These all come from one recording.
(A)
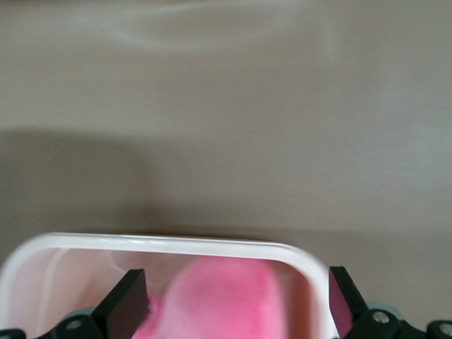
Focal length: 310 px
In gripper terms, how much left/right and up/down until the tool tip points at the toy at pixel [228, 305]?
left by 18 mm and down by 97 mm
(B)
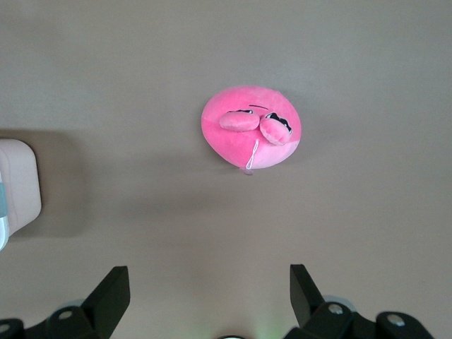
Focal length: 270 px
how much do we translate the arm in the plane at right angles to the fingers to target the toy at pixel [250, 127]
right by 49 mm and up by 95 mm
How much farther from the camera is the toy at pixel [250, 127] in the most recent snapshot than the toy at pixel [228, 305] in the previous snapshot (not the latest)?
115 mm
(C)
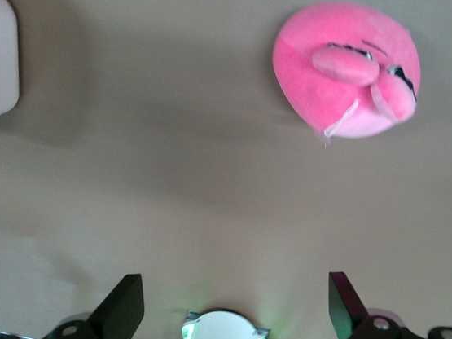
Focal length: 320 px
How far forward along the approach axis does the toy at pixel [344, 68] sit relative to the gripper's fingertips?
141 mm
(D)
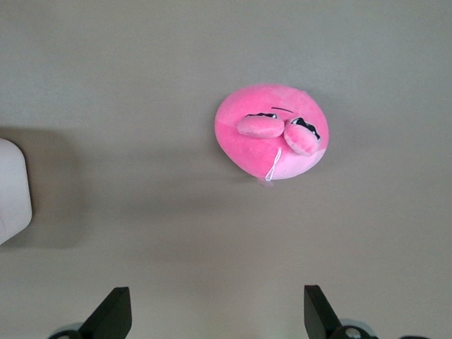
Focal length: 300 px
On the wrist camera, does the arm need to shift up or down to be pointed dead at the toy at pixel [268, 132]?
up
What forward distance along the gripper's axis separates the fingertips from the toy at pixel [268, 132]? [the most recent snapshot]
233 mm
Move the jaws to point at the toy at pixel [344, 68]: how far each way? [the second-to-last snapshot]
right by 93 mm and up by 132 mm
